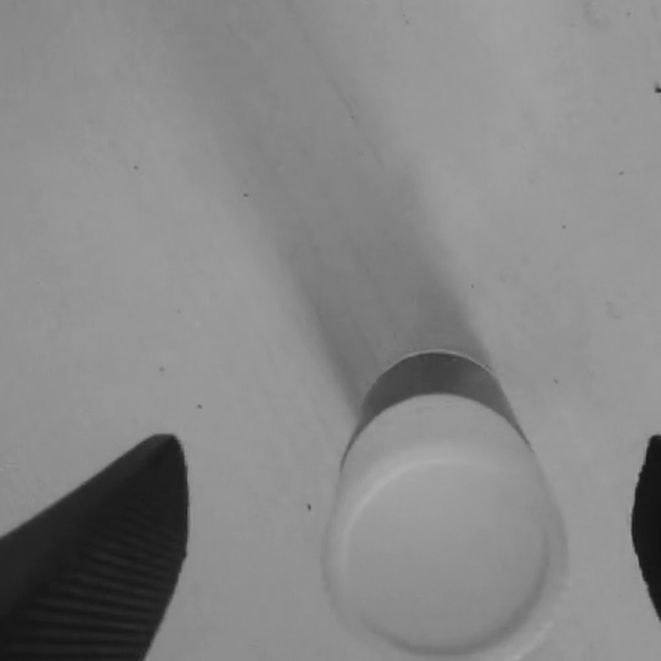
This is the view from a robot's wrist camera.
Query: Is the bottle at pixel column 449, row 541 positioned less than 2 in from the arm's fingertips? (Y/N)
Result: Y.
